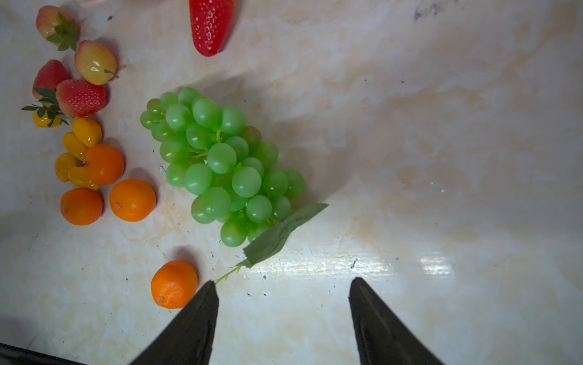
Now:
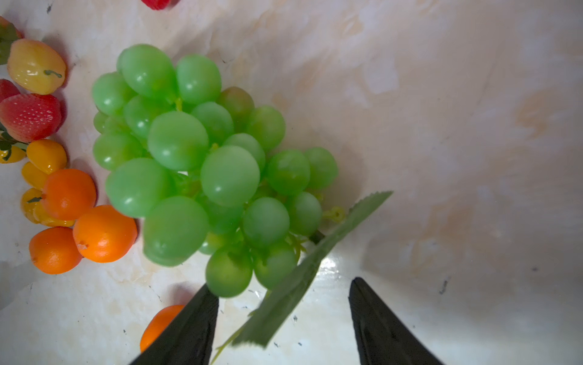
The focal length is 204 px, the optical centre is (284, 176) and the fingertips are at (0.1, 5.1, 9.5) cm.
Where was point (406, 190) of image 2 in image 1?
[341, 205]
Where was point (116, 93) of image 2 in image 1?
[181, 117]
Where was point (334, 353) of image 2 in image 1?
[286, 302]
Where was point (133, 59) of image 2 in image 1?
[202, 105]
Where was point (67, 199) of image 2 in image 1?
[104, 169]
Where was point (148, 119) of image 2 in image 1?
[199, 137]
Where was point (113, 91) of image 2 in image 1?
[179, 116]
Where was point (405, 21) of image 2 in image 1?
[354, 111]
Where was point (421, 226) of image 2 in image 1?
[346, 227]
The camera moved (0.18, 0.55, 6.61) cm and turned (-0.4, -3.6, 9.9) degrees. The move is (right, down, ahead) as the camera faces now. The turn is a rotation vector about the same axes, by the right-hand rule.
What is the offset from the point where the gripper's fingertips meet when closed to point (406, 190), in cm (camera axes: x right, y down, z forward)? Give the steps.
Same point in image 1: (341, 205)
Lens distortion: small
Without the rotation = (341, 205) rotated by (0.4, 3.6, -9.9) degrees = (359, 193)
Disparity in x = 359 - 406 = -47 px
Pixels from centre = 359 - 284 = 75 px
Depth = (focal length * move right - pixels from centre * move ahead) / disparity = (204 * 0.18 - 75 * 6.61) / (-47) = (36.72 - 495.75) / (-47) = -459.03 / (-47) = 9.8 cm
Right of the camera = (x - centre x) * depth / focal length = (406 - 284) * 9.8 / 204 = 5.9 cm
Down from the camera = (y - centre y) * depth / focal length = (190 - 176) * 9.8 / 204 = 0.7 cm
Offset = (right, down, depth) - fingertips = (5.9, 0.7, 9.8) - (0.1, 5.1, 9.5) = (5.8, -4.4, 0.3) cm
Between the fingers? no
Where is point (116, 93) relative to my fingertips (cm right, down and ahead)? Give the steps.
Same point in image 1: (181, 117)
Lens distortion: small
Without the rotation = (181, 117) rotated by (0.4, 3.6, -9.9) degrees = (188, 134)
Disparity in x = 188 - 116 = 72 px
Pixels from centre = 188 - 284 = -96 px
Depth = (focal length * move right - pixels from centre * move ahead) / disparity = (204 * 0.18 - (-96) * 6.61) / 72 = (36.72 - (-634.56)) / 72 = 671.28 / 72 = 9.3 cm
Right of the camera ≈ -7.7 cm
Down from the camera ≈ -3.5 cm
Offset = (right, down, depth) - fingertips = (-7.7, -3.5, 9.3) - (0.1, 5.1, 9.5) = (-7.8, -8.6, -0.2) cm
Between the fingers? no
